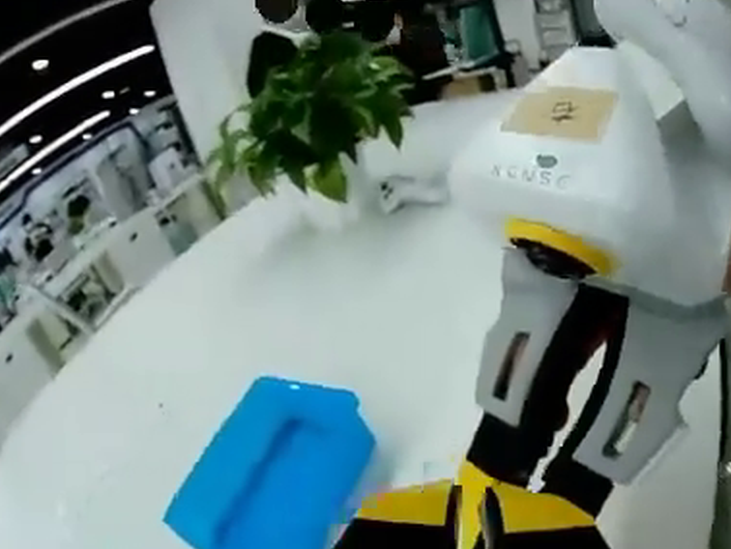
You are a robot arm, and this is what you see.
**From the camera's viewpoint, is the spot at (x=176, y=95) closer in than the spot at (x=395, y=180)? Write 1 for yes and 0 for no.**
0

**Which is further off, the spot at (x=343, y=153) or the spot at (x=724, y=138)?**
The spot at (x=343, y=153)

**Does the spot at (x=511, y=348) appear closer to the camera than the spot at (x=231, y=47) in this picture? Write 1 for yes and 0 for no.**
1

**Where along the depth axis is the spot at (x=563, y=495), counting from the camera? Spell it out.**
One hundred eleven millimetres

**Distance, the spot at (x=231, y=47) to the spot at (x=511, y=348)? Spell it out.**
Three thousand fifteen millimetres

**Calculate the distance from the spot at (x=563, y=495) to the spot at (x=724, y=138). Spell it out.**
One hundred nineteen millimetres

